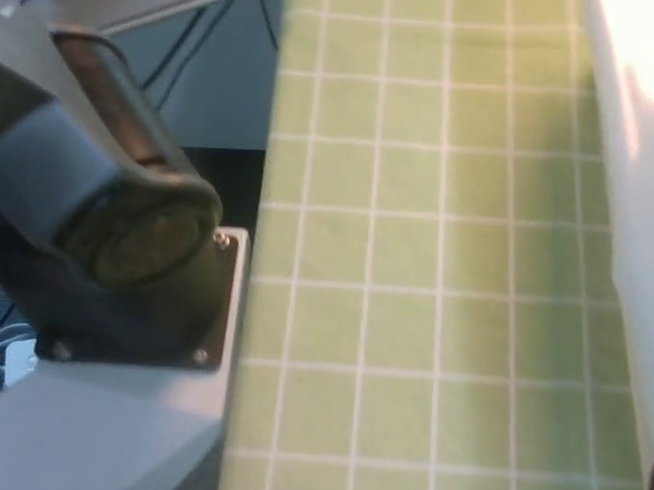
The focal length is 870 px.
Quick sanity check: the green table seen at (x=422, y=317) more than 230 mm out from the camera? Yes or no?
yes
Of the two, point (x=36, y=72) and point (x=104, y=442), which is closest to the camera?
point (x=36, y=72)
Point (x=11, y=415): more than 680 mm from the lens or not? Yes or no?
no
